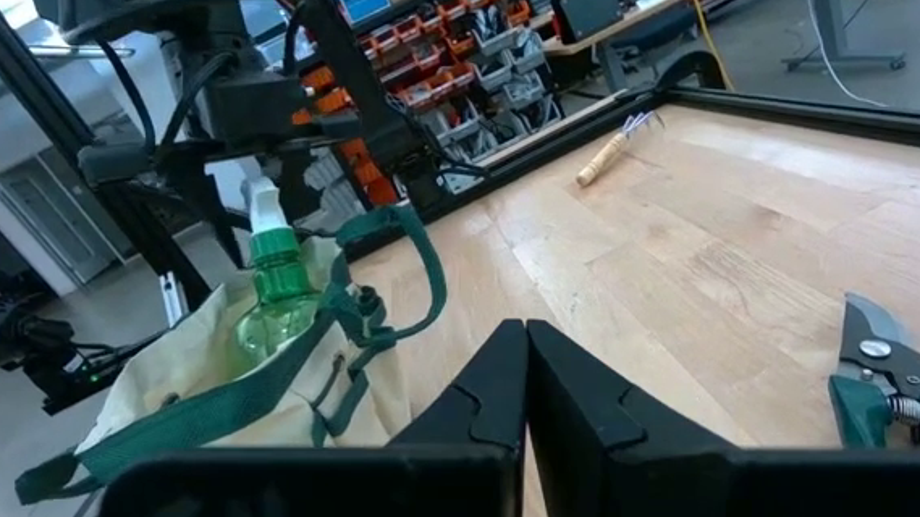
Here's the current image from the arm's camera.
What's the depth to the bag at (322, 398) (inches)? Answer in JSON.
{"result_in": 9.3}
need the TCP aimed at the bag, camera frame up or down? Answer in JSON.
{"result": "down"}
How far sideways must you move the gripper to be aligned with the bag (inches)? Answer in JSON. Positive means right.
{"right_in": -3.1}
